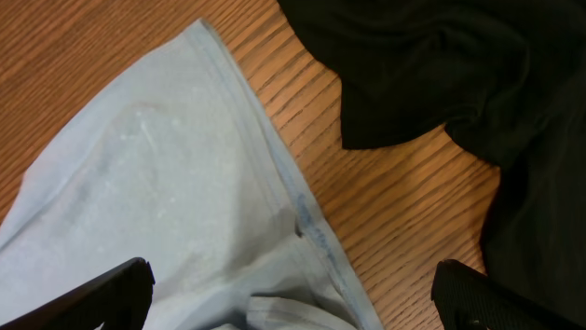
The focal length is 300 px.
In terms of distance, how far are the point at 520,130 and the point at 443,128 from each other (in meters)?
0.04

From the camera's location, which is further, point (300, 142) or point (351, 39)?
point (300, 142)

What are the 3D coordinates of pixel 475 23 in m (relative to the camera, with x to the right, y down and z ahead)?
(0.103, -0.080, 0.169)

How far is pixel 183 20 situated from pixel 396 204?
0.627 ft

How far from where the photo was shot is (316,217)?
0.20 metres

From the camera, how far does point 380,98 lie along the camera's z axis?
18.9 cm

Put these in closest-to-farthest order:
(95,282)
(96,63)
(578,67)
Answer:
(95,282) → (578,67) → (96,63)

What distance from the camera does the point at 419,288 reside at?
0.20 meters

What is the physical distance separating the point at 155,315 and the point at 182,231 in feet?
0.21

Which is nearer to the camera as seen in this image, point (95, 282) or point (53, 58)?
point (95, 282)

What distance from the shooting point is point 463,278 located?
0.263 ft

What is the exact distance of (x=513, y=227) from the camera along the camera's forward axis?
195 mm

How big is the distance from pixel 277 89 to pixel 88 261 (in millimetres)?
180

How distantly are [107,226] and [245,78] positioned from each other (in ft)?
0.47

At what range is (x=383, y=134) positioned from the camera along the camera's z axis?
0.20 meters

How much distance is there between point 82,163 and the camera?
0.21 meters

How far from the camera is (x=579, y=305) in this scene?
0.20 meters

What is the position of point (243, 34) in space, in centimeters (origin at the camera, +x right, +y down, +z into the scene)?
(-3.3, -8.9, 20.4)

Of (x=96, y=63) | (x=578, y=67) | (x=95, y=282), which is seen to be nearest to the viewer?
(x=95, y=282)

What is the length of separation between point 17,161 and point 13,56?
7.4 centimetres

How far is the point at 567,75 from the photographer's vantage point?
0.18 meters

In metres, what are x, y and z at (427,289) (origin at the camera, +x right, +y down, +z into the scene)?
(0.091, 0.084, 0.204)

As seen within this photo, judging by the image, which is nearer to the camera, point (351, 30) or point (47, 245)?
point (351, 30)
